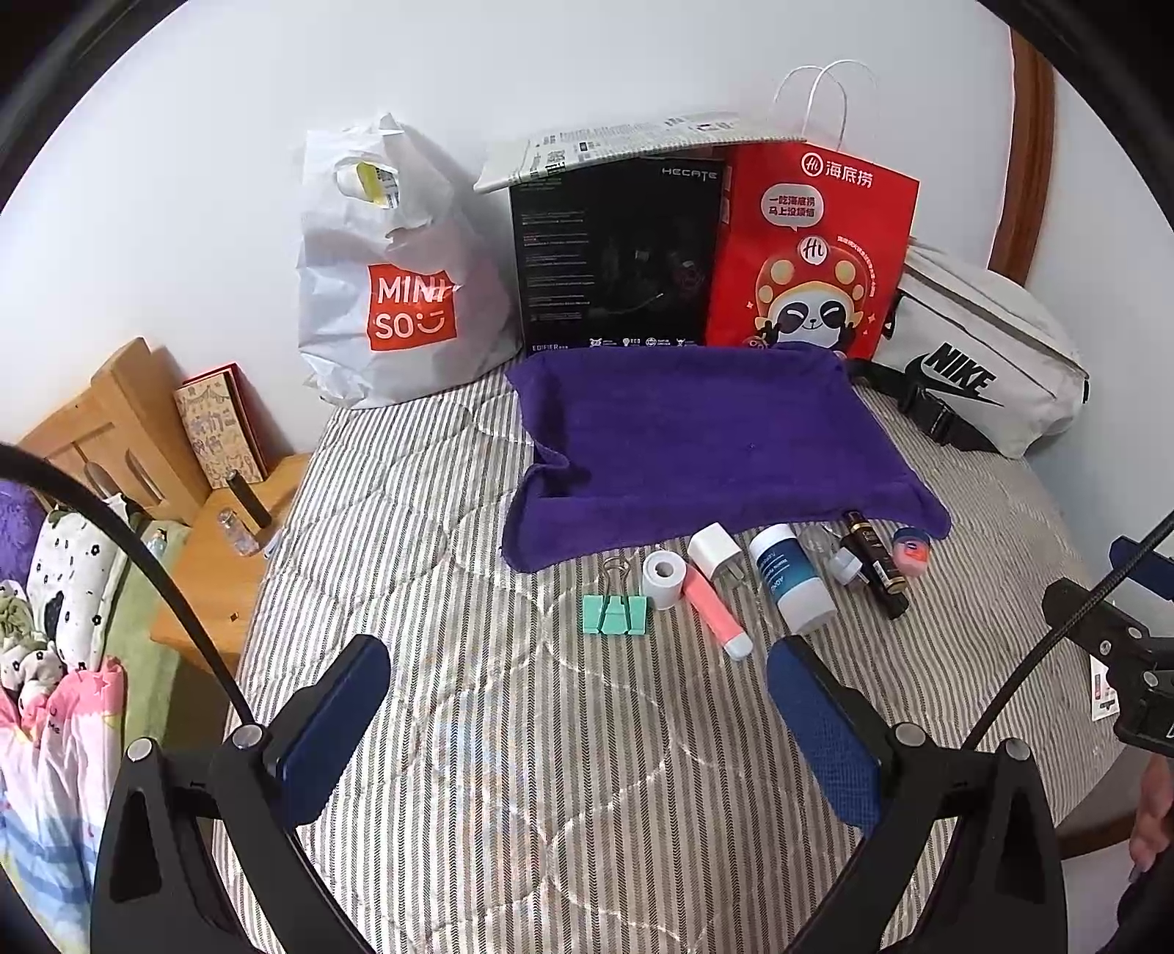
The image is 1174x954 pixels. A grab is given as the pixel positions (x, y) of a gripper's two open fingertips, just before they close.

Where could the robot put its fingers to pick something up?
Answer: [[636, 553], [666, 645]]

